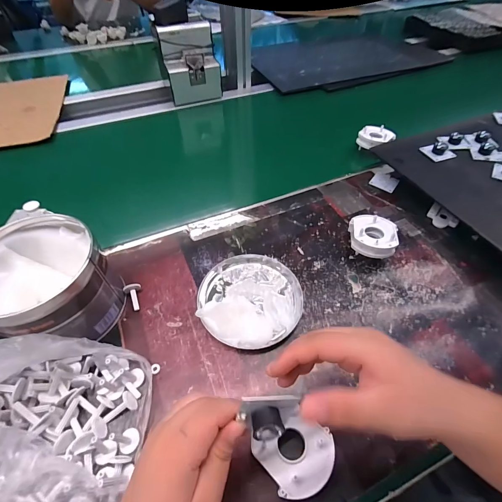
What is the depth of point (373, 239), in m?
0.390
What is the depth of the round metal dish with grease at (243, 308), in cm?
36.2
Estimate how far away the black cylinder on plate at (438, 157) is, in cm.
50.1
